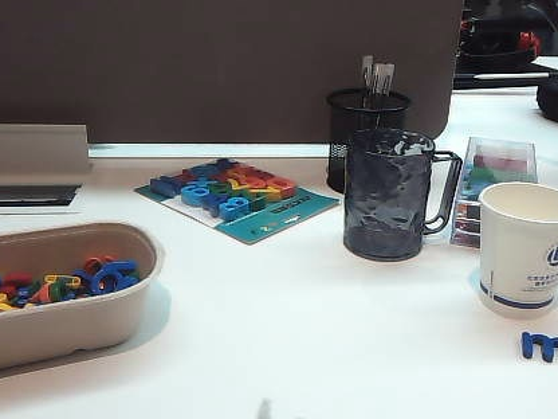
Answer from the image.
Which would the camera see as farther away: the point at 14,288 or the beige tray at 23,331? point at 14,288
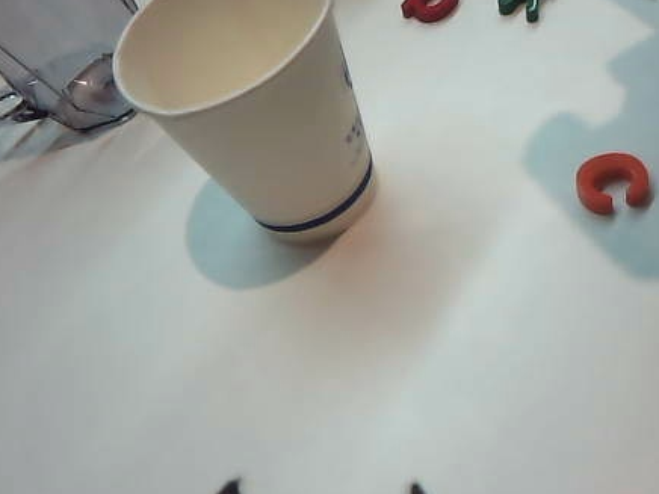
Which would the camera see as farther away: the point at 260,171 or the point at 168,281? point at 168,281
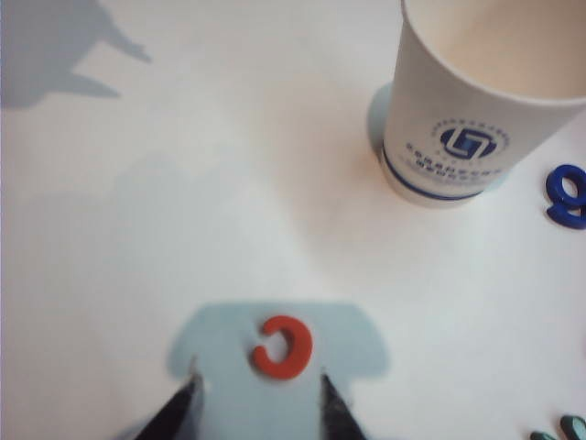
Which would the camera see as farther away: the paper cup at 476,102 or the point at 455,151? point at 455,151
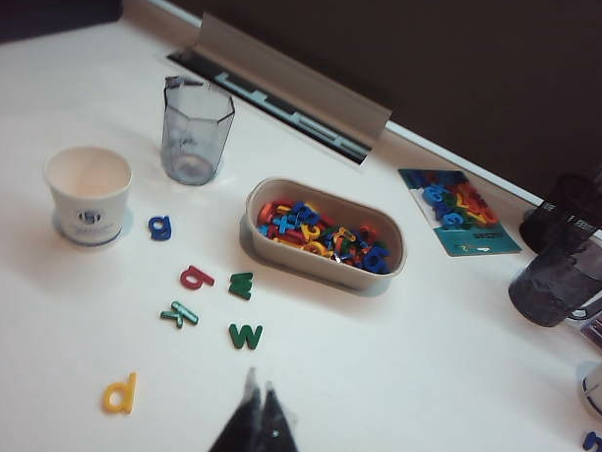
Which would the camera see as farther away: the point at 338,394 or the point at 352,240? point at 352,240
